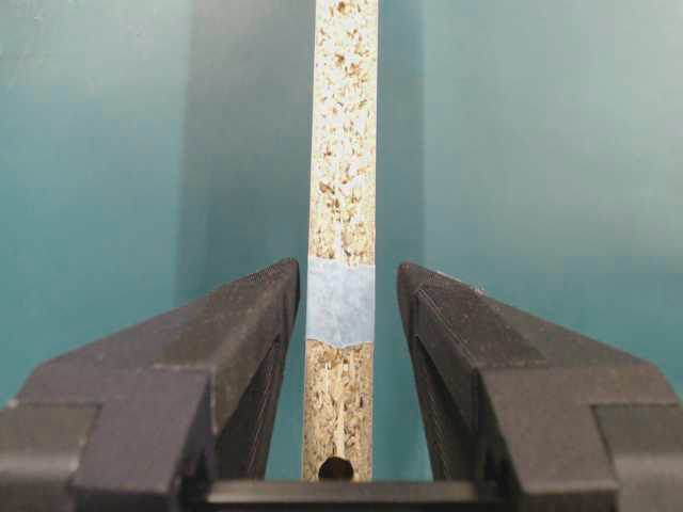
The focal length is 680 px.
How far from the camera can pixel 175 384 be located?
0.077 meters

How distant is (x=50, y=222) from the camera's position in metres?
0.198

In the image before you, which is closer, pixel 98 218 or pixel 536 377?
pixel 536 377

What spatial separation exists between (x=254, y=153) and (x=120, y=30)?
5.7 centimetres

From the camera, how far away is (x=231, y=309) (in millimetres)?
108

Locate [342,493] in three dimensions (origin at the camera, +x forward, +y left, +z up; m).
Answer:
(0.069, -0.001, -0.025)

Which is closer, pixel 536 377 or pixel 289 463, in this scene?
pixel 536 377

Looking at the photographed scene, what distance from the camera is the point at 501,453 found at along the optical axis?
0.232 ft

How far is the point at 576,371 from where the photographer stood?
78mm

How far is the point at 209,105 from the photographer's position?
0.205 m

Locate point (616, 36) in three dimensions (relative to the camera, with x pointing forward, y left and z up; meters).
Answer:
(0.214, -0.091, 0.068)

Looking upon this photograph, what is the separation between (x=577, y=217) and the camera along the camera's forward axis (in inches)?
8.04

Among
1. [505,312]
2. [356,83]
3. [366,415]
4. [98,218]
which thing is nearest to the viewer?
[505,312]

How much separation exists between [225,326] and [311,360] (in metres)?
0.053

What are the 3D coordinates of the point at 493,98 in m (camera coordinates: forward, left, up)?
(0.209, -0.051, 0.047)

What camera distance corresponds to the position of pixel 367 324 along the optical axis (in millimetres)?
147

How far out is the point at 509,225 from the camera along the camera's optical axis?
0.666ft

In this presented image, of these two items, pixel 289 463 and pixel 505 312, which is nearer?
pixel 505 312

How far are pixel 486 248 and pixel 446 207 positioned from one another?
0.055ft

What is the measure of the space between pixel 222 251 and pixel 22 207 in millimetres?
60

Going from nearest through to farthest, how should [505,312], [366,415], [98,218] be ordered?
[505,312] < [366,415] < [98,218]

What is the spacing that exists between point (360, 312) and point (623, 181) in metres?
0.108

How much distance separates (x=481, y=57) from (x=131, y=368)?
0.548ft
